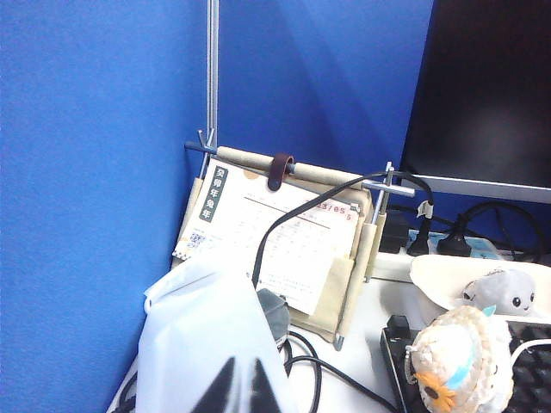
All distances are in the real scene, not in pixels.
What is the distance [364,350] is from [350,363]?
0.024 meters

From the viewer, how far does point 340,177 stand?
372 millimetres

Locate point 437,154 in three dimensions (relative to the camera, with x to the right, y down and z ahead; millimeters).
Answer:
(155, -53, 394)

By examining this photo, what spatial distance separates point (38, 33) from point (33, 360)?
0.156 m

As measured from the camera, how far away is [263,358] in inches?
10.12

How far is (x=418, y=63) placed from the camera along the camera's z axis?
0.500 metres

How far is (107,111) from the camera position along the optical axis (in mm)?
251

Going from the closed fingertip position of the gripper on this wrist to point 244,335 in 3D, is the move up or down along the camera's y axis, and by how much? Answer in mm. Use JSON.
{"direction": "down", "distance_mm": 53}

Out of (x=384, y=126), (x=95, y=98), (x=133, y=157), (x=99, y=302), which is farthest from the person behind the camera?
(x=384, y=126)

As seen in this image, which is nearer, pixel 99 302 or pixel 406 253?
pixel 99 302

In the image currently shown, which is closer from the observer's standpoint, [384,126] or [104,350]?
[104,350]

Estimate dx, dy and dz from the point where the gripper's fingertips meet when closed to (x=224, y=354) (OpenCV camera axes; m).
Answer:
(-0.031, 0.062, 0.172)

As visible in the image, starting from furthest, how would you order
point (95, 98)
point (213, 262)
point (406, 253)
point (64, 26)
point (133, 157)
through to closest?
point (406, 253) > point (213, 262) > point (133, 157) > point (95, 98) > point (64, 26)

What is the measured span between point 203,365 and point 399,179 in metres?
0.260

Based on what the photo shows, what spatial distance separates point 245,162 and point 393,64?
0.807ft

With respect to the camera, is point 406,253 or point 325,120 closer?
point 406,253

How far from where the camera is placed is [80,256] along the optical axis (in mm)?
232

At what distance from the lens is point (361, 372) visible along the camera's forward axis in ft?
1.127

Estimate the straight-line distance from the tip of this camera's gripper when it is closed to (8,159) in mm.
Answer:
142

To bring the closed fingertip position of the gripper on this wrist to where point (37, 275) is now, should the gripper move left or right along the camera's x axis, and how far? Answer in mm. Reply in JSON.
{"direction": "left", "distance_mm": 111}

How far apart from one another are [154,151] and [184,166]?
3.87 inches

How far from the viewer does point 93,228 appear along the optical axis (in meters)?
0.245

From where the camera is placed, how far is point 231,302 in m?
0.324

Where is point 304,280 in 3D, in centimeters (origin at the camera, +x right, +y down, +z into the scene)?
(2.1, 7.0, 37.6)

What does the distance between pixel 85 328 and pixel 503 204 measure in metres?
0.499

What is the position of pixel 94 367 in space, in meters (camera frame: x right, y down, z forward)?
(-0.125, 0.106, 0.260)

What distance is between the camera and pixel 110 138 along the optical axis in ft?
0.849
